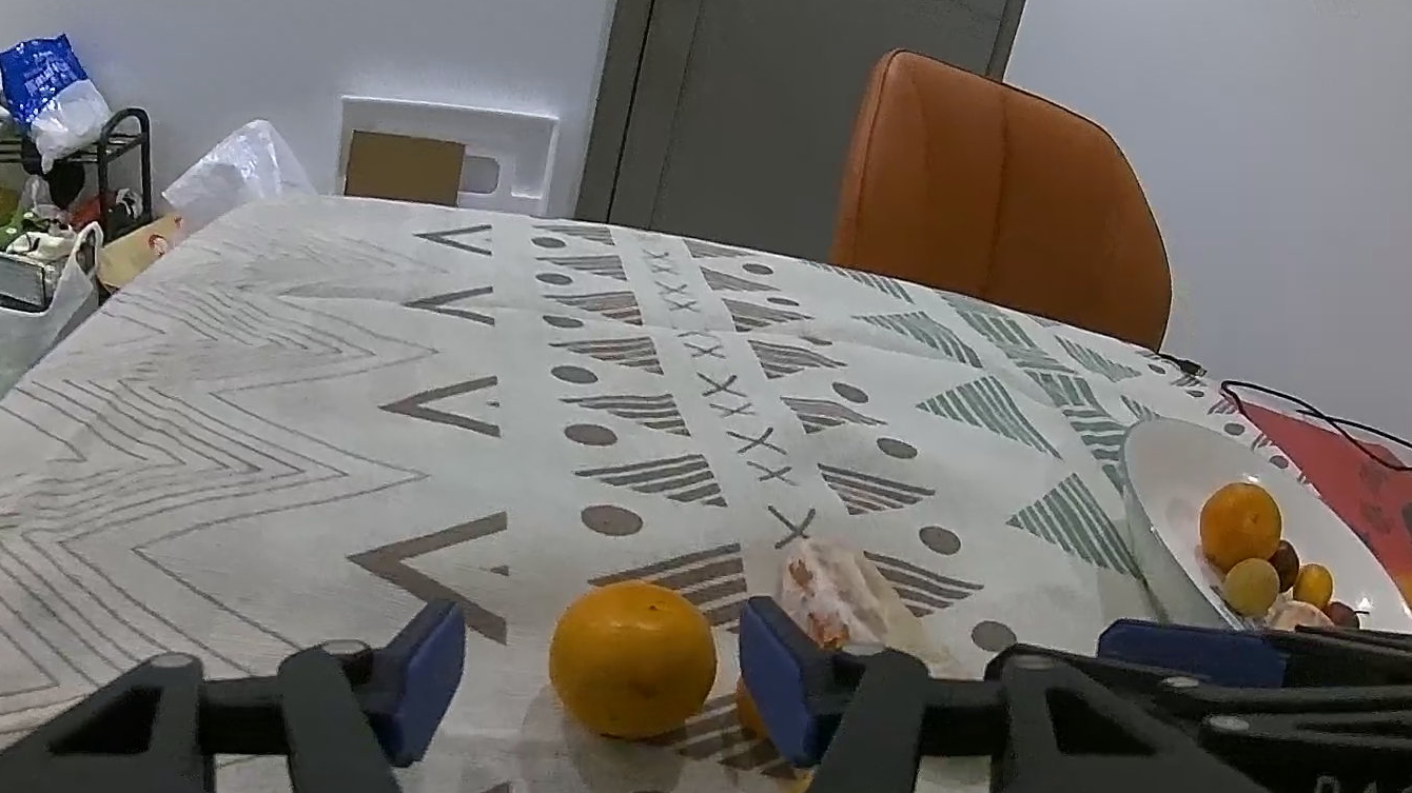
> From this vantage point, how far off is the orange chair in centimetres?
Around 75.7 cm.
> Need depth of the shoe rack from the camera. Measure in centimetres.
I'd estimate 134.7 cm.
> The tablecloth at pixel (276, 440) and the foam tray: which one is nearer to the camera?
Should be the tablecloth.
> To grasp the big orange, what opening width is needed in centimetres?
Close to 4.0 cm.
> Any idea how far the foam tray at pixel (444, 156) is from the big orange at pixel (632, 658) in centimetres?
155.0 cm
